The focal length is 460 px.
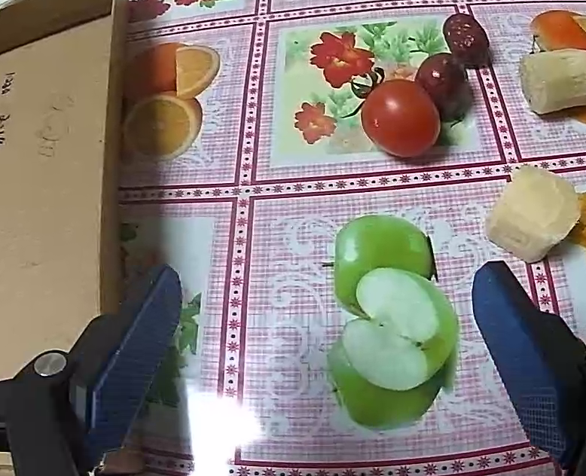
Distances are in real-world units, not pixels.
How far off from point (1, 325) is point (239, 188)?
13.7cm

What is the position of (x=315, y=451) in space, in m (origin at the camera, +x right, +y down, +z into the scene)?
(0.007, 0.079, 0.157)

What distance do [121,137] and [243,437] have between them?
0.538ft

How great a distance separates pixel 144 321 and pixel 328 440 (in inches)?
3.67

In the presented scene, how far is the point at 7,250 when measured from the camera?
209 mm

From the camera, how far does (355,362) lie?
16.9 cm

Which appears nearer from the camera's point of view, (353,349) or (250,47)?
(353,349)

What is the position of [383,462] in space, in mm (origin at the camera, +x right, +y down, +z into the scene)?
(30, 82, 150)

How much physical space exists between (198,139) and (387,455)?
0.17m

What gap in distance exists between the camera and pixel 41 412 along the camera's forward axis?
0.222 ft

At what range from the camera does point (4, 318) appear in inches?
7.58

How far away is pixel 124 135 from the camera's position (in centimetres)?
23.6

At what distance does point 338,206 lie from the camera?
7.81 inches

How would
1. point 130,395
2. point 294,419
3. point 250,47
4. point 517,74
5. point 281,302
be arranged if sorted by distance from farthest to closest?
point 250,47 → point 517,74 → point 281,302 → point 294,419 → point 130,395

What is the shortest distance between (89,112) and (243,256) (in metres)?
0.13

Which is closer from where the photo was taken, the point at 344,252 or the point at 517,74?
the point at 344,252

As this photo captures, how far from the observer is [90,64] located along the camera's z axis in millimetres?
262

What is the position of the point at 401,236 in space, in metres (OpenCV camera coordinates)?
(0.044, 0.000, 0.187)

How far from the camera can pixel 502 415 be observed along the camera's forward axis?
0.15 meters

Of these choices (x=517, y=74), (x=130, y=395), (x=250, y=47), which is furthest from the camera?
(x=250, y=47)

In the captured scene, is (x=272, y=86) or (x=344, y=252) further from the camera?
(x=272, y=86)

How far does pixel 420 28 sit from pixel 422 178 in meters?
0.10

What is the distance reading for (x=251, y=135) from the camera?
0.22m
